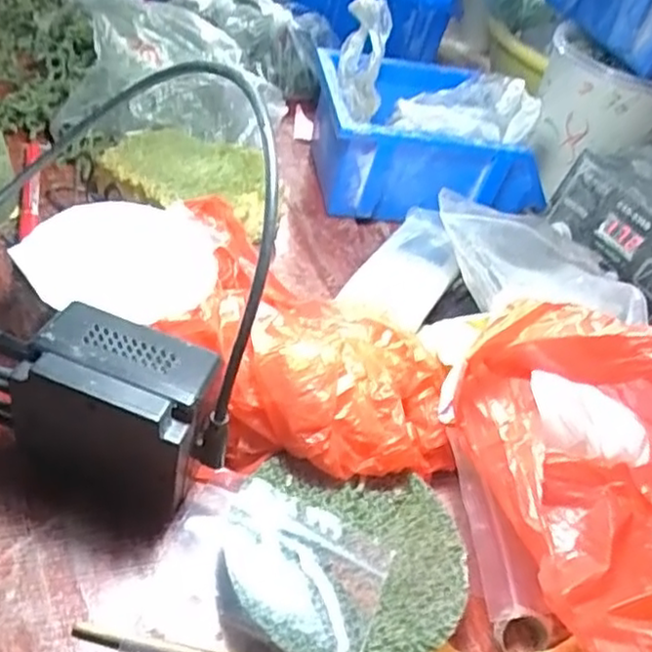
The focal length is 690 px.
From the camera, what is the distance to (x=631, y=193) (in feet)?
1.59

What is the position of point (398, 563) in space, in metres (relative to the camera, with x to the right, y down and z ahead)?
(0.032, 0.106, 0.307)

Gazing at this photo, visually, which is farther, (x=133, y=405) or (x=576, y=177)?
(x=576, y=177)

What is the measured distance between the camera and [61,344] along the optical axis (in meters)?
0.28

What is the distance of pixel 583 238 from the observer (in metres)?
0.52

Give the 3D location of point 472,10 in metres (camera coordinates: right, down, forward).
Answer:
(0.174, -0.376, 0.854)

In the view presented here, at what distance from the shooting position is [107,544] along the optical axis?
11.97 inches

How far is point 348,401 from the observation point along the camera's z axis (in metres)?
0.33

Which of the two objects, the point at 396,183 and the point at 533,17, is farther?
the point at 533,17

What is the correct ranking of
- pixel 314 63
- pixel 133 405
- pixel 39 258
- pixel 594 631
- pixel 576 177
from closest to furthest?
pixel 594 631
pixel 133 405
pixel 39 258
pixel 576 177
pixel 314 63

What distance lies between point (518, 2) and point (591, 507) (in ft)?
1.85

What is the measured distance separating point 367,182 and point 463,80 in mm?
150

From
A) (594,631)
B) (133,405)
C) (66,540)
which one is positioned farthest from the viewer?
(66,540)

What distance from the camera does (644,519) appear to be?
0.30 m

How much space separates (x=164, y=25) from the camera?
579 millimetres

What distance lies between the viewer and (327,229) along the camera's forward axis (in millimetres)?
521

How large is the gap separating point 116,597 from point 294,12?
0.55 meters

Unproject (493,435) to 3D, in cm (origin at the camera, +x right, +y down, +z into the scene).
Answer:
(7.4, 4.9, 31.1)

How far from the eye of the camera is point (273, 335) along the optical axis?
324 mm

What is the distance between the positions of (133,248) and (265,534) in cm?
17.6

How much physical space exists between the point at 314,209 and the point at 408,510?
278mm

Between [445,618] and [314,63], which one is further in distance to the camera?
[314,63]
